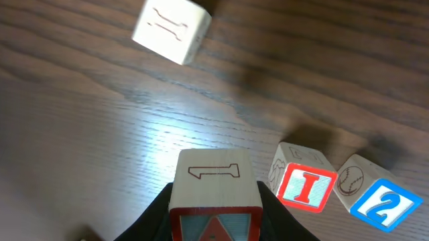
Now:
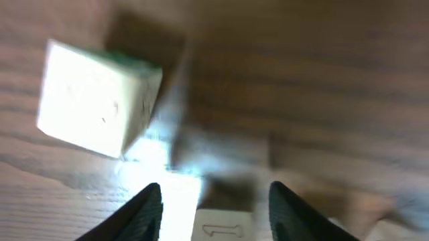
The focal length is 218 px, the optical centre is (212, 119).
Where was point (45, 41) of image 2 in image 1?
out of view
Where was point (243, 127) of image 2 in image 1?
[263, 67]
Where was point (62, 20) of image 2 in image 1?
out of view
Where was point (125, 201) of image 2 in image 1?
[167, 115]
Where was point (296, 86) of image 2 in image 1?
[306, 40]
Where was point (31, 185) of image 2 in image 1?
[101, 95]
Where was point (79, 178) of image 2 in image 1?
[136, 93]
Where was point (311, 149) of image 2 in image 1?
[310, 90]
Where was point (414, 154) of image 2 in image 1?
[388, 104]
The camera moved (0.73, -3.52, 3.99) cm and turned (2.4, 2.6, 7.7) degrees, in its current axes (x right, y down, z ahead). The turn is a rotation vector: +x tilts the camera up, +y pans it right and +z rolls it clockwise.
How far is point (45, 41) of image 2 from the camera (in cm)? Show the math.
Same point in image 1: out of view, so can't triangulate
Depth ≈ 9.6 cm
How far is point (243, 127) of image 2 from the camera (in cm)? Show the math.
Same point in image 1: (263, 67)
Lens distortion: small
Corrected for the turn = (263, 67) rotated by (-2.4, -2.6, -7.7) degrees = (246, 71)
Parallax in y = 71 - 127 = -56 px
Pixels from centre = 71 - 119 = -48 px
Depth = (focal length · move down - pixels from centre · move ahead) / parallax = (218 · (-3.52) - (-48) · 3.99) / (-56) = (-767.36 - (-191.52)) / (-56) = -575.84 / (-56) = 10.3 cm
